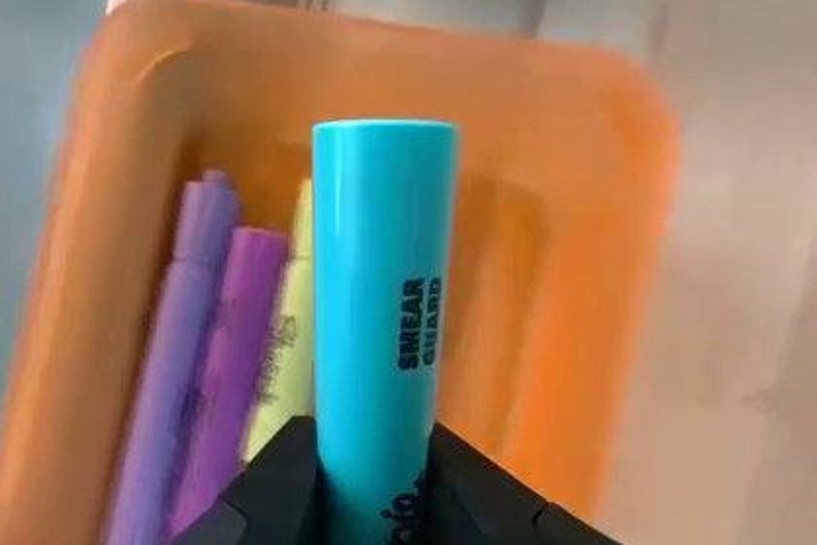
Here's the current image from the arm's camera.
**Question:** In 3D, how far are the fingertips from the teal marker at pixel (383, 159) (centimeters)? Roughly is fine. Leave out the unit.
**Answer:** 6

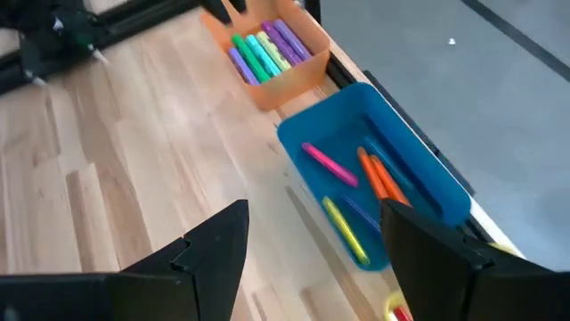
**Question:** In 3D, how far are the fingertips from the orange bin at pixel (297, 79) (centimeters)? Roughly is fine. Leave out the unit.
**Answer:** 31

